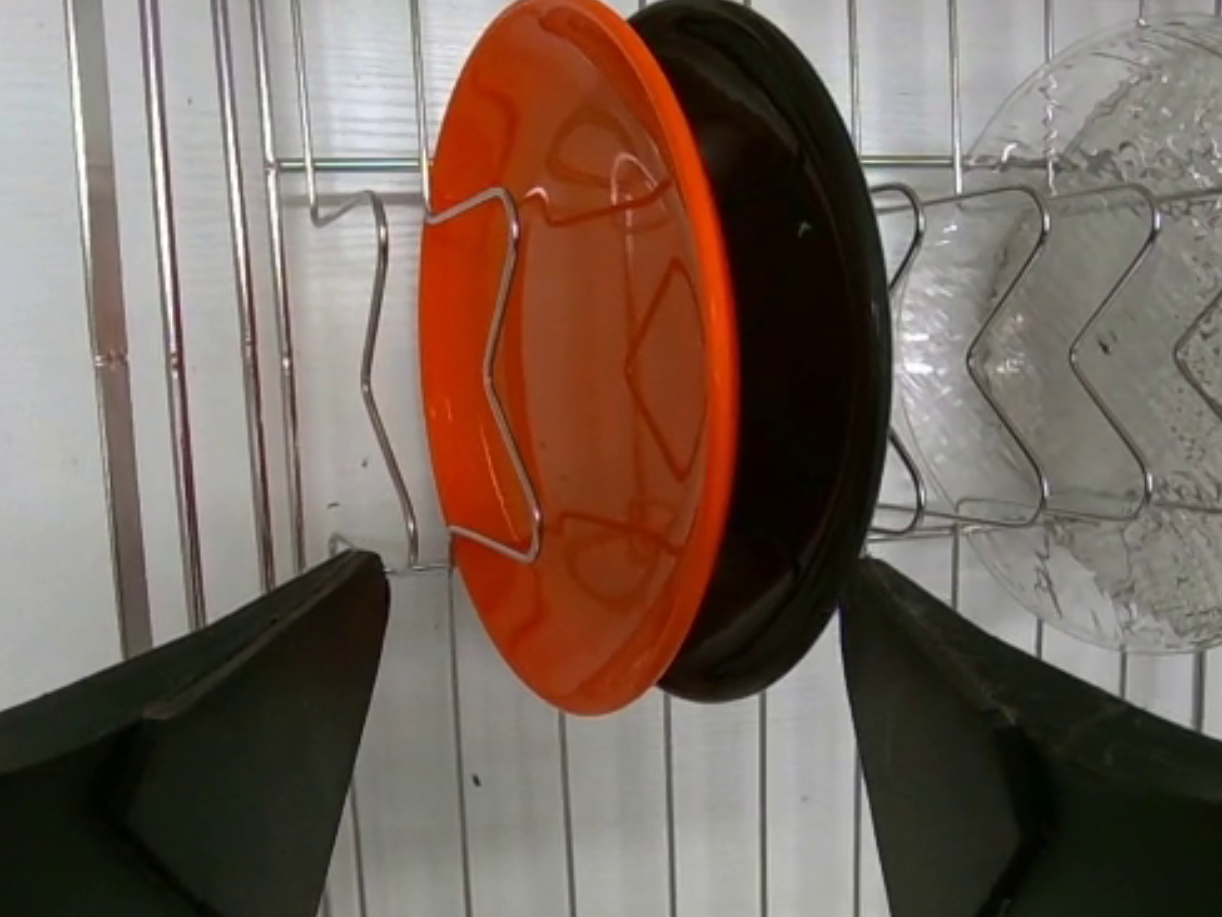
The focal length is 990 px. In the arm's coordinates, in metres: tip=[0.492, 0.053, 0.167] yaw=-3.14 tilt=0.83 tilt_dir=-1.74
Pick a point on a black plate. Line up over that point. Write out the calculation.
Black plate: pixel (770, 126)
Spot straight below the gripper: (564, 523)
Error right in the picture: about 0.034 m
Error up in the picture: about 0.076 m
Picture right, in the arm's axes = (cos(yaw), sin(yaw)) = (cos(-3.14), sin(-3.14)) = (-1.000, -0.002)
Picture up, in the arm's axes = (-sin(yaw), cos(yaw)) = (0.002, -1.000)
Move = error right * picture right + error up * picture up = 0.034 * (-1.000, -0.002) + 0.076 * (0.002, -1.000) = (-0.034, -0.076) m
Goal = tip + move = (0.492, 0.053) + (-0.034, -0.076) = (0.458, -0.023) m
Distance to move = sqrt((-0.034)^2 + (-0.076)^2) = 0.083 m
Lined up before moving (within 0.02 m)? 0.083 >= 0.02, so no
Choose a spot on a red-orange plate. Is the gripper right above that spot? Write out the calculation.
Red-orange plate: pixel (564, 620)
Spot straight below the gripper: (564, 523)
Error right in the picture: about 0.000 m
Error up in the picture: about -0.021 m
Picture right, in the arm's axes = (cos(yaw), sin(yaw)) = (cos(-3.14), sin(-3.14)) = (-1.000, -0.002)
Picture up, in the arm's axes = (-sin(yaw), cos(yaw)) = (0.002, -1.000)
Move = error right * picture right + error up * picture up = 0.000 * (-1.000, -0.002) + (-0.021) * (0.002, -1.000) = (0.000, 0.021) m
Goal = tip + move = (0.492, 0.053) + (0.000, 0.021) = (0.492, 0.074) m
Distance to move = sqrt(0.000^2 + 0.021^2) = 0.021 m
Lined up (within 0.02 m)? 0.021 >= 0.02, so no
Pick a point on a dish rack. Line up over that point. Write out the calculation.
Dish rack: pixel (557, 885)
Spot straight below the gripper: (564, 523)
Error right in the picture: about 0.007 m
Error up in the picture: about -0.128 m
Picture right, in the arm's axes = (cos(yaw), sin(yaw)) = (cos(-3.14), sin(-3.14)) = (-1.000, -0.002)
Picture up, in the arm's axes = (-sin(yaw), cos(yaw)) = (0.002, -1.000)
Move = error right * picture right + error up * picture up = 0.007 * (-1.000, -0.002) + (-0.128) * (0.002, -1.000) = (-0.007, 0.128) m
Goal = tip + move = (0.492, 0.053) + (-0.007, 0.128) = (0.485, 0.181) m
Distance to move = sqrt((-0.007)^2 + 0.128^2) = 0.128 m
Lined up before moving (within 0.02 m)? 0.128 >= 0.02, so no
